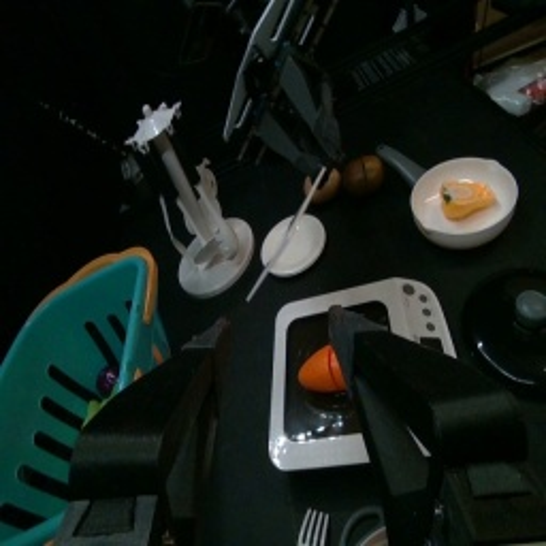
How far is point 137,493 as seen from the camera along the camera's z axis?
0.069 m

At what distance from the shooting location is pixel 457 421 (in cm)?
7.2

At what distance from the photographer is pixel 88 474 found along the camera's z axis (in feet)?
0.225

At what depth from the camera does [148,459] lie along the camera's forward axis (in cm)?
6.9

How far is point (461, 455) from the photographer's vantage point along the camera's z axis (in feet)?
0.233

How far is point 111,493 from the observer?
6.9 centimetres

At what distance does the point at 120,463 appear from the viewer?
0.069m
